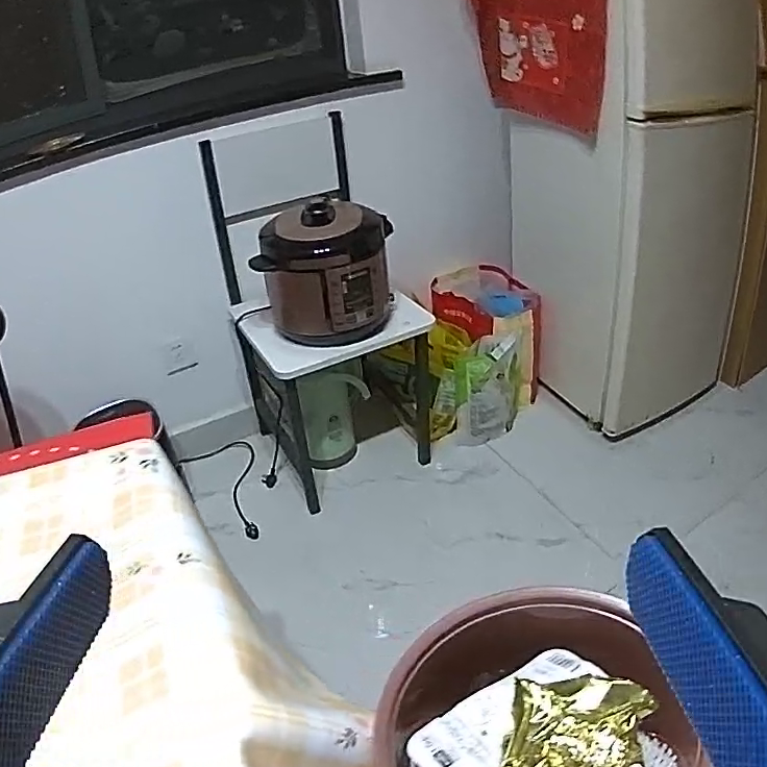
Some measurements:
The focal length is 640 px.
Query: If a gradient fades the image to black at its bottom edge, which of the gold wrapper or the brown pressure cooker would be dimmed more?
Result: The gold wrapper.
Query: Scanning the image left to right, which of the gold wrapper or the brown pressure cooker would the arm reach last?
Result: The gold wrapper.
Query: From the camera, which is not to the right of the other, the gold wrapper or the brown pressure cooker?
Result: The brown pressure cooker.
